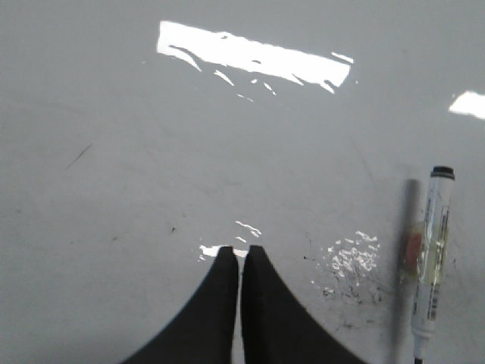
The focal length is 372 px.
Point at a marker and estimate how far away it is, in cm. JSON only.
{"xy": [432, 258], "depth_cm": 27.1}
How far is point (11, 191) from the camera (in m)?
0.196
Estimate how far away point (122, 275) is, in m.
0.212
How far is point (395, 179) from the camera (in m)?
0.286
